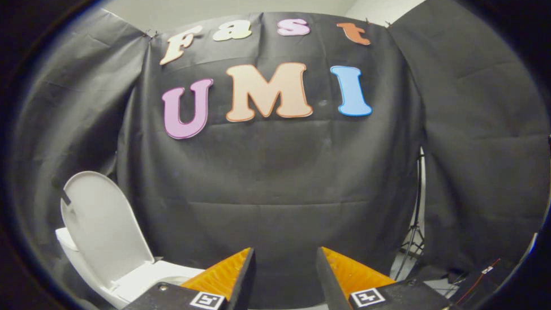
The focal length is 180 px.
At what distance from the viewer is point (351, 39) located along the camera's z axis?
0.790m

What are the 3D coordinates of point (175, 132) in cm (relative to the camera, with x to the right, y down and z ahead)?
(-47.5, -13.1, 76.1)

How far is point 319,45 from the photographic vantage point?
0.772 m

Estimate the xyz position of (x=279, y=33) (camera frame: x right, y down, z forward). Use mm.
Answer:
(1, -769, 778)

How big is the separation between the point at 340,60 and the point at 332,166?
0.624m

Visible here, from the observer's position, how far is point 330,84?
749mm

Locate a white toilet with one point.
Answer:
(148, 283)

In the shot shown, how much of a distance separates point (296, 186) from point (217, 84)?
2.097ft

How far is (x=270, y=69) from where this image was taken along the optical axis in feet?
2.477

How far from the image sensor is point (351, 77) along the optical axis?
0.755m

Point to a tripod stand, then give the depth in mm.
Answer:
(413, 237), 887 mm

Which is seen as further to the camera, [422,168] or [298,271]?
[422,168]

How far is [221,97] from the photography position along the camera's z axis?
75.4 centimetres

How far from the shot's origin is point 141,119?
2.568ft

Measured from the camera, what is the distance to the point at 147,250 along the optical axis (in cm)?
53.0

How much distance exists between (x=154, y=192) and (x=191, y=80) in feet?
2.191

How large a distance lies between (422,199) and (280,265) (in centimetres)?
100.5
